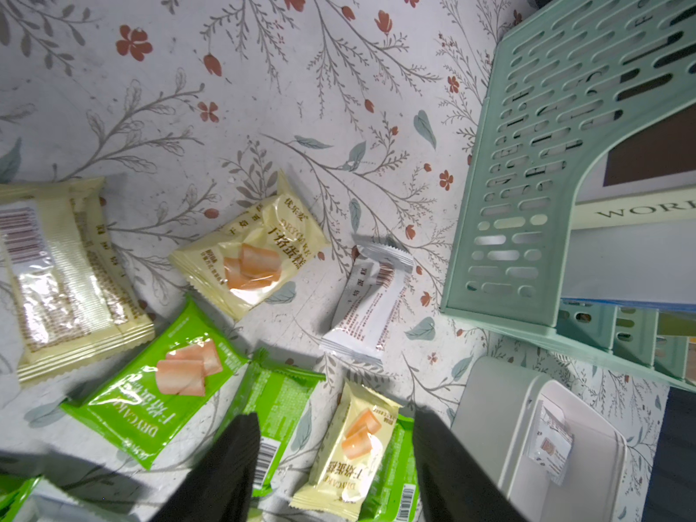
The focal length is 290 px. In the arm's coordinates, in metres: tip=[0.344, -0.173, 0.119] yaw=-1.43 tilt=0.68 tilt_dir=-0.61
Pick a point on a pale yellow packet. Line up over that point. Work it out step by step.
Pale yellow packet: pixel (356, 448)
Spot straight below the gripper: (255, 353)
Gap right in the image ≈ 0.066 m
Gap up in the image ≈ -0.068 m
Image right, in the arm's axes = (cos(yaw), sin(yaw)) = (cos(-1.43), sin(-1.43)) = (0.140, -0.990)
Image up, in the arm's axes = (-sin(yaw), cos(yaw)) = (0.990, 0.140)
Move = gap right * image right + gap up * image up = 0.066 * (0.140, -0.990) + (-0.068) * (0.990, 0.140) = (-0.058, -0.075) m
Goal = tip + move = (0.344, -0.173) + (-0.058, -0.075) = (0.286, -0.248) m
Length of the move = sqrt((-0.058)^2 + (-0.075)^2) = 0.095 m
Lined up already (within 0.02 m)? 0.095 >= 0.02, so no
